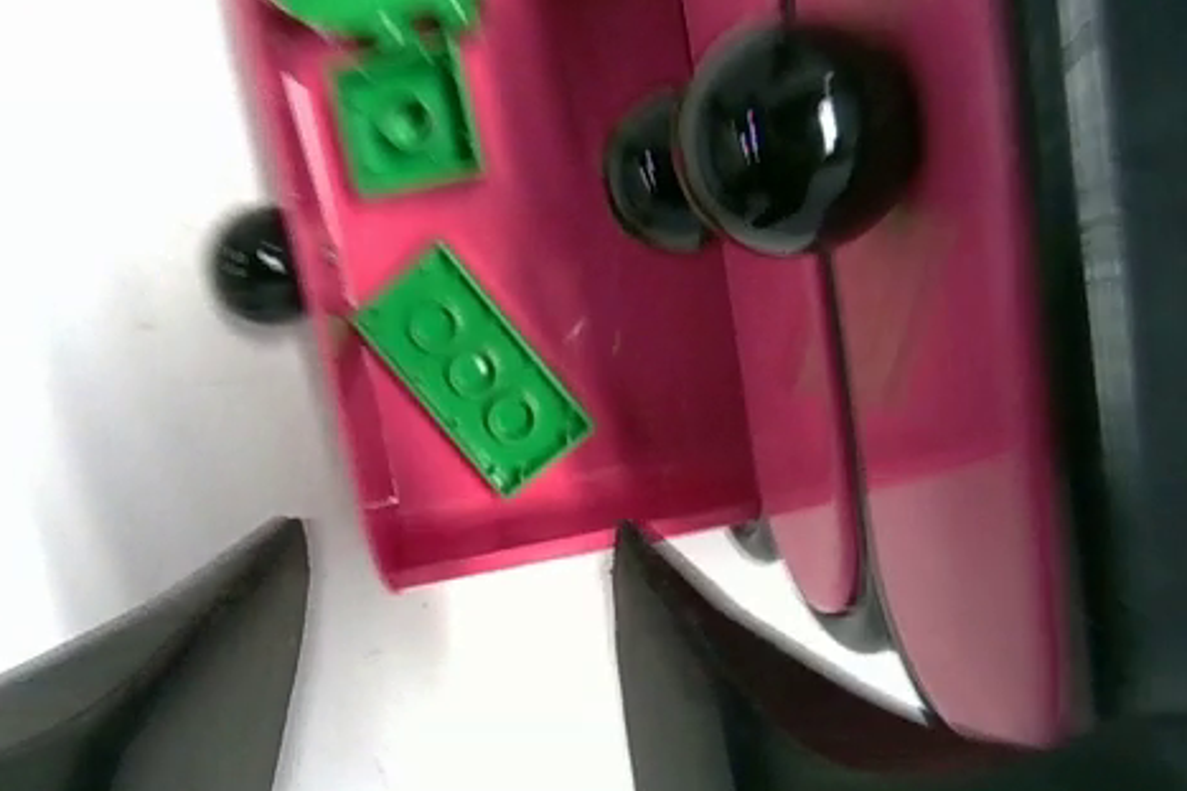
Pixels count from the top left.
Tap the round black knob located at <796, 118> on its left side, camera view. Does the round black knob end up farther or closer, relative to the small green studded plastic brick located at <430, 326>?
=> farther
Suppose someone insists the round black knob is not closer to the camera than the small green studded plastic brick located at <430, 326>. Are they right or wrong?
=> wrong
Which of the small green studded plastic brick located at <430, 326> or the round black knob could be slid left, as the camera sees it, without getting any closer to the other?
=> the small green studded plastic brick
